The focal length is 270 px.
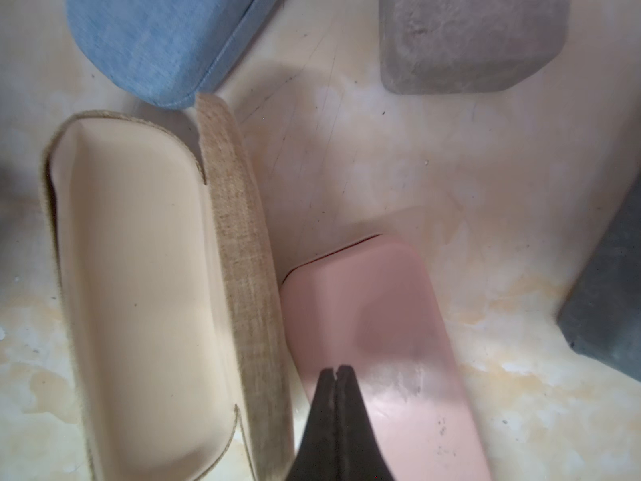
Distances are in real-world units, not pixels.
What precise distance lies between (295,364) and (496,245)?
119 mm

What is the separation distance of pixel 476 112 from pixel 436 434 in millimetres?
148

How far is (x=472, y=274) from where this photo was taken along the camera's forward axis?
0.468ft

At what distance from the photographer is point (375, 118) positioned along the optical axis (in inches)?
5.49

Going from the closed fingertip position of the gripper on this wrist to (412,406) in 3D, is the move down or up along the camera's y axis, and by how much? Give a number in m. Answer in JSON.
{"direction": "down", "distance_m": 0.020}

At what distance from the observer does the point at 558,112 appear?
13.3 cm

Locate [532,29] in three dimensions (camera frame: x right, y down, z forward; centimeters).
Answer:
(8.3, -7.8, 10.1)

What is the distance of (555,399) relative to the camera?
0.475 feet

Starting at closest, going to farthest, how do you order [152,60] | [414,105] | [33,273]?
1. [152,60]
2. [414,105]
3. [33,273]

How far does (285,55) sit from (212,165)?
82 mm

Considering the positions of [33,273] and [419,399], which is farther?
[33,273]

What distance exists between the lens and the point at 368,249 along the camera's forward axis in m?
0.119

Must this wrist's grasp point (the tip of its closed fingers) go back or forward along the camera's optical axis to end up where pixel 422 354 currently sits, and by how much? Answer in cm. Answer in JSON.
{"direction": "forward", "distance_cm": 2.4}

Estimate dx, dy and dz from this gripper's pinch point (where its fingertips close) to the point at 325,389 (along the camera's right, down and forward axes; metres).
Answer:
(-0.003, -0.007, -0.011)

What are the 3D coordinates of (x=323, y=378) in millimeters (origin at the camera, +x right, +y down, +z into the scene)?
(1, 42, 89)

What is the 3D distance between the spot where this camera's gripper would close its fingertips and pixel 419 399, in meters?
0.050

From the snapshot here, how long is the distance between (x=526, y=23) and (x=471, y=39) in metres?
0.022

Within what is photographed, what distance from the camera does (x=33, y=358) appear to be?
16.6cm

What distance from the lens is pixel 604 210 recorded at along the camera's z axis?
13.4cm

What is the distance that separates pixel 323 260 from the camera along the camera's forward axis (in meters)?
0.125

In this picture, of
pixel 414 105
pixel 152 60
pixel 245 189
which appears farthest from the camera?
pixel 414 105

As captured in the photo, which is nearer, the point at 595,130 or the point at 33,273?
the point at 595,130

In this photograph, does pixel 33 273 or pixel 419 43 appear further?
pixel 33 273

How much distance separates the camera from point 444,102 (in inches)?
5.38

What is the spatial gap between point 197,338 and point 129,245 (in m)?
0.053

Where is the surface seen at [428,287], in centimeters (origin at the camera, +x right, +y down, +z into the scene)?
(4.8, 1.9, 11.8)

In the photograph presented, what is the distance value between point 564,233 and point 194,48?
0.196 meters
